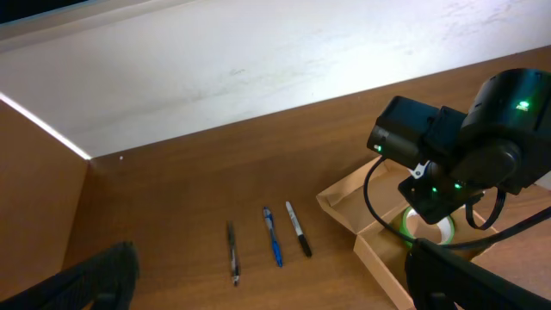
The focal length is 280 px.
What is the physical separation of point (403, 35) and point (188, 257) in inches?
29.10

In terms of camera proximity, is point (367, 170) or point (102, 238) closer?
point (367, 170)

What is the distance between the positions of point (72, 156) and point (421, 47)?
999 mm

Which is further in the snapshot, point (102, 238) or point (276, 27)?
point (102, 238)

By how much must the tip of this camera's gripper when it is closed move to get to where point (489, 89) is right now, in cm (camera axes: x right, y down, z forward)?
(17.7, -8.8, 13.4)

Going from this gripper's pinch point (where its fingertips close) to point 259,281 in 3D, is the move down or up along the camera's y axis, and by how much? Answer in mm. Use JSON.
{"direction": "down", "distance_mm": 226}

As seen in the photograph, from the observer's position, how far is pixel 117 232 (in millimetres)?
694

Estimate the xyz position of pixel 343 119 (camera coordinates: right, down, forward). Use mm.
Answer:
(186, -99, 772)

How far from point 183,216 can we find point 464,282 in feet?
2.256

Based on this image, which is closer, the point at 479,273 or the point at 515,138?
the point at 479,273

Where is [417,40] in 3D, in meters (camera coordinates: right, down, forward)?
(0.358, -0.293, 0.706)

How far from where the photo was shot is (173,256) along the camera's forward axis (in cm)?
63.5

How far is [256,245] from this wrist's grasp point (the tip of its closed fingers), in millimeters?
549

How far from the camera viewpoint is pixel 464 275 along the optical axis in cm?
6.8

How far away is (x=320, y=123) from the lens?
77.6 centimetres

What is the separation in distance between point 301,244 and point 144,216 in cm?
40.7

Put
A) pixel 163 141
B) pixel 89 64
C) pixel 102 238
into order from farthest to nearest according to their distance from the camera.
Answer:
pixel 163 141
pixel 102 238
pixel 89 64

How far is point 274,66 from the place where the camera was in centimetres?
70.1

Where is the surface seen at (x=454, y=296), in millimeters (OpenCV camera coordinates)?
(47, 37, 73)

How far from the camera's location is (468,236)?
54.7 cm

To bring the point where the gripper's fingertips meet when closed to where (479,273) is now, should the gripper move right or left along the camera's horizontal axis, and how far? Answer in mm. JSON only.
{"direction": "right", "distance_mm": 51}

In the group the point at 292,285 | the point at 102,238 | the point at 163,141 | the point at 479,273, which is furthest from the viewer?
the point at 163,141

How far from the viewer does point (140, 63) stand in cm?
63.3

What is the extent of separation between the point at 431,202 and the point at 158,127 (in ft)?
2.319

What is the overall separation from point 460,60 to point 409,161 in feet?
2.224

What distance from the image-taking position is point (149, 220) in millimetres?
697

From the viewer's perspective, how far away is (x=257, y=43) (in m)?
0.641
